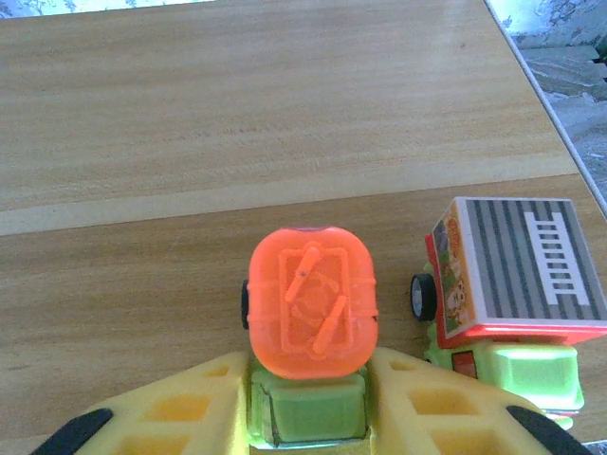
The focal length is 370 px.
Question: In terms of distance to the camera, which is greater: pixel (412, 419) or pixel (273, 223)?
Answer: pixel (273, 223)

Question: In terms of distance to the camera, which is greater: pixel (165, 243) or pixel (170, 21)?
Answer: pixel (170, 21)

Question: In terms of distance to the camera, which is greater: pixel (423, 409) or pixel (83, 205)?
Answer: pixel (83, 205)

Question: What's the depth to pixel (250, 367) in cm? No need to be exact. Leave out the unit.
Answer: 8

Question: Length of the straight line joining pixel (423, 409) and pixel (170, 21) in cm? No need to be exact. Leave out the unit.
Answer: 19

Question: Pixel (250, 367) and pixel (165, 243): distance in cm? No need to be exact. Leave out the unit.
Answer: 6

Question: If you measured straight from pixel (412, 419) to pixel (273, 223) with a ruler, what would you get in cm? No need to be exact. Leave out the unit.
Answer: 7

